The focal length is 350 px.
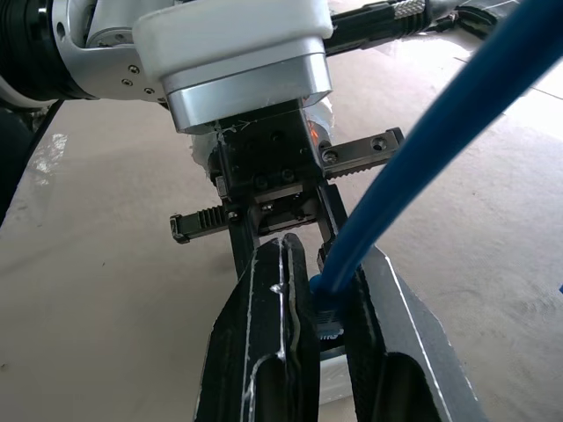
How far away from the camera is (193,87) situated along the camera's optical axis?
0.085m

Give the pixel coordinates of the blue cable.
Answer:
(423, 149)

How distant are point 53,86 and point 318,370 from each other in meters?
0.186

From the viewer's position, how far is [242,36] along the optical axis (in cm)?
8.0

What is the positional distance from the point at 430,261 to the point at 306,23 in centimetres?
12.9

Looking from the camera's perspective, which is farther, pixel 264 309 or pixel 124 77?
pixel 124 77

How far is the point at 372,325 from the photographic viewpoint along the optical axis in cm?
6.2

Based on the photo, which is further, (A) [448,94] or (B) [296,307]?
(B) [296,307]

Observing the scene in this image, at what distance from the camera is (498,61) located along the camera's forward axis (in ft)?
0.128

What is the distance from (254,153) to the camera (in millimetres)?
127

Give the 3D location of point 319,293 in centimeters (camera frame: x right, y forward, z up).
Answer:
(0.9, 7.5, -1.8)

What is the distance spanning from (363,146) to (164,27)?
0.084m

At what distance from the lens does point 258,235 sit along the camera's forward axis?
149 millimetres

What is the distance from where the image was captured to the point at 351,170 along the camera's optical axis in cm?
14.0

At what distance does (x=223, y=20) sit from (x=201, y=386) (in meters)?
0.077

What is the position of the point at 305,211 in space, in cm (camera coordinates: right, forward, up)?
(1.2, 14.7, 0.0)

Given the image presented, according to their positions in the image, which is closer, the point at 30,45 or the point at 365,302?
the point at 365,302

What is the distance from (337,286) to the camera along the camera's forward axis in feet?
0.234
